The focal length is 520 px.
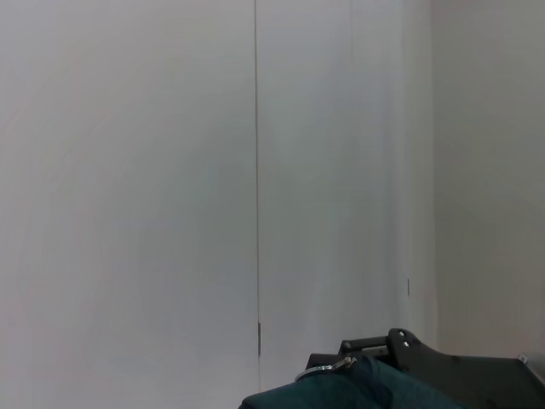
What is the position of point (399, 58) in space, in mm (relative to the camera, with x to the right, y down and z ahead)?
(348, -391, 1369)

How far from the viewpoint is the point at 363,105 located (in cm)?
109.7

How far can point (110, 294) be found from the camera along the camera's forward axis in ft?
1.564

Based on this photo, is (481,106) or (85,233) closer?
(85,233)

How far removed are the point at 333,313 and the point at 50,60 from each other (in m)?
0.667

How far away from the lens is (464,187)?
5.691 feet

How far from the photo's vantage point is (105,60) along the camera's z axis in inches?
18.82

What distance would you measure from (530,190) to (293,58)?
3.798 feet

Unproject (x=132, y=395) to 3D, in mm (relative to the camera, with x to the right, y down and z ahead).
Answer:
(-128, 180, 499)

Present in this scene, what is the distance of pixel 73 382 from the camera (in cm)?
43.9

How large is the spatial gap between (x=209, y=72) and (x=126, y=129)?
161 mm

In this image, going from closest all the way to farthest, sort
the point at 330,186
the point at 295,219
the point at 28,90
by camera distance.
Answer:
the point at 28,90
the point at 295,219
the point at 330,186

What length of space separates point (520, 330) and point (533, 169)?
508 millimetres

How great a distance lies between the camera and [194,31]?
59.5cm

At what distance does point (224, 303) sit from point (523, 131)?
1382mm

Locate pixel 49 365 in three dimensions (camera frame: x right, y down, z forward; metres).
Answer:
(-0.174, 0.127, 0.419)

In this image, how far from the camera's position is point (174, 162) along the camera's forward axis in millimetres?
559

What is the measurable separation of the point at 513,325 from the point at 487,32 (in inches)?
37.25

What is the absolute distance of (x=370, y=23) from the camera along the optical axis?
1148 mm

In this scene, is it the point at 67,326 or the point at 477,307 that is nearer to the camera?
the point at 67,326

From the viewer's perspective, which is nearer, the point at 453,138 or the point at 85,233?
the point at 85,233

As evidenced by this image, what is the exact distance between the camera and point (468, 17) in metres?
1.737

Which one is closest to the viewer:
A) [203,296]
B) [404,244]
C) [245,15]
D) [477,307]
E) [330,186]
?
[203,296]
